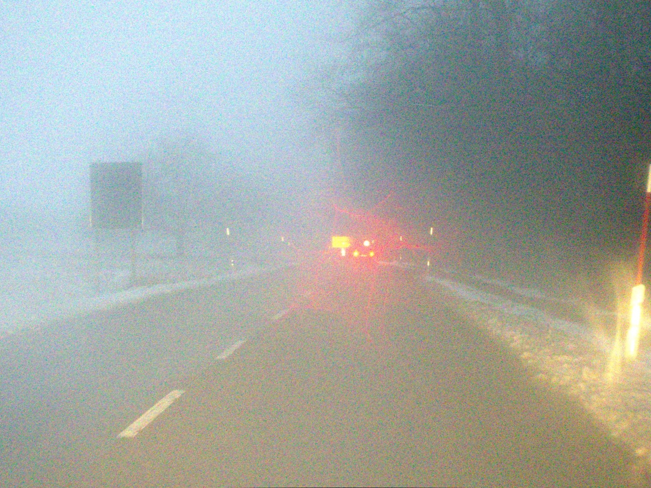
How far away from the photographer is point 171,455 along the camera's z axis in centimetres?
932

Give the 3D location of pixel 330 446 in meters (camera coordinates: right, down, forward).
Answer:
(0.04, 1.41, 9.75)

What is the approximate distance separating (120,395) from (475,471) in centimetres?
461

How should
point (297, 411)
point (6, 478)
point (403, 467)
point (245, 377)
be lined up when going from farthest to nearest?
point (245, 377) > point (297, 411) > point (403, 467) > point (6, 478)

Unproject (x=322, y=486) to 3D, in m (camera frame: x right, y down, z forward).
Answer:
(-0.02, 1.44, 8.36)

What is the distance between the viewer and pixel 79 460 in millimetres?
9062

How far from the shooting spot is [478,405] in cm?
1237

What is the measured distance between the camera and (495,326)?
2393 cm

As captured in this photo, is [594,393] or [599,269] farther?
[599,269]

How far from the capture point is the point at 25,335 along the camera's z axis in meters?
19.8

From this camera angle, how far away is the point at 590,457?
945 centimetres

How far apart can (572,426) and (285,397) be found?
9.50ft

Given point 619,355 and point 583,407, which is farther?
point 619,355

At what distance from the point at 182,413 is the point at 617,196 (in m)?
5.54

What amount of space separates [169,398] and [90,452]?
3.00 metres

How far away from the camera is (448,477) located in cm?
870

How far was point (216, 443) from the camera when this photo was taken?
9897 millimetres

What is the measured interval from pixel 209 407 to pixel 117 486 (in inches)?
141

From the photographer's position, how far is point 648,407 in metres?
11.4

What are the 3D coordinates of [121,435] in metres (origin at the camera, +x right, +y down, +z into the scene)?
(-1.48, 1.38, 10.13)

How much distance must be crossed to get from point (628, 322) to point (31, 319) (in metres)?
10.5

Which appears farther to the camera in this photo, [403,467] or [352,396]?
[352,396]

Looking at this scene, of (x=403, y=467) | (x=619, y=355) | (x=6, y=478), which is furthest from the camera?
(x=619, y=355)
